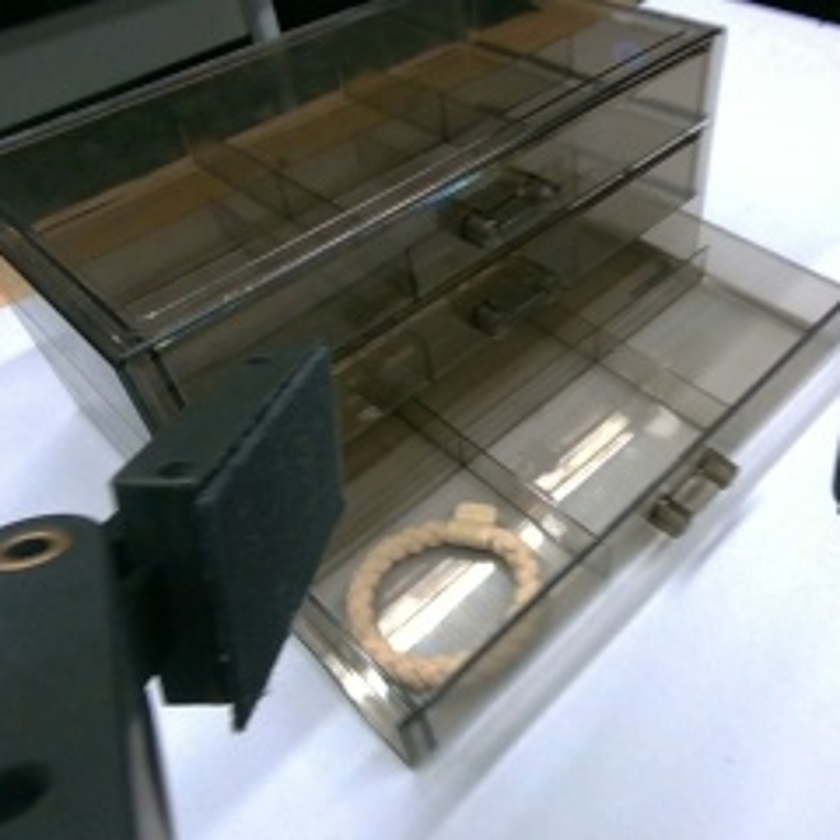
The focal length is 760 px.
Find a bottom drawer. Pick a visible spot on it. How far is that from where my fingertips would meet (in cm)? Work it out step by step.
Where the fingertips would meet: pixel (569, 387), depth ~ 10.8 cm
Bottom drawer: pixel (554, 404), depth ~ 29.2 cm
Ahead = object depth - fingertip depth = 29.2 - 10.8 = 18.4 cm
Right of the fingertips ~ 0.2 cm
Down from the fingertips ~ -0.2 cm
Straight-line distance = sqrt(ahead**2 + right**2 + down**2) = sqrt(18.4**2 + 0.2**2 + (-0.2)**2) = 18.4 cm
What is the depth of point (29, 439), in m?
0.292
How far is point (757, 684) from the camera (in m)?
0.217
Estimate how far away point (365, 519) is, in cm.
25.8
